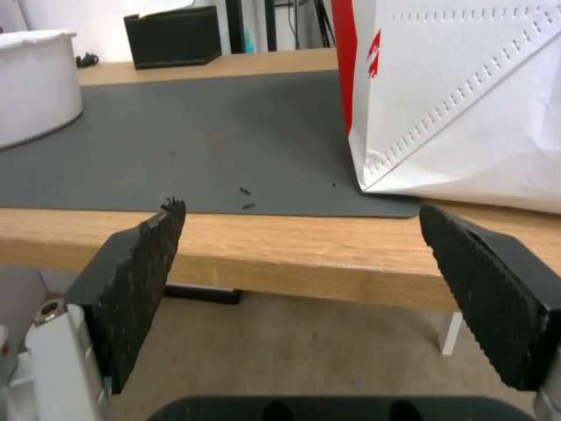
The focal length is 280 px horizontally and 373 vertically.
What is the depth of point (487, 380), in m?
0.932
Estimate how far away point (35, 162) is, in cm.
36.2
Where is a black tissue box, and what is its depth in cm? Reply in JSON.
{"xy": [182, 37], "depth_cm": 69.1}
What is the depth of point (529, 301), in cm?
7.4
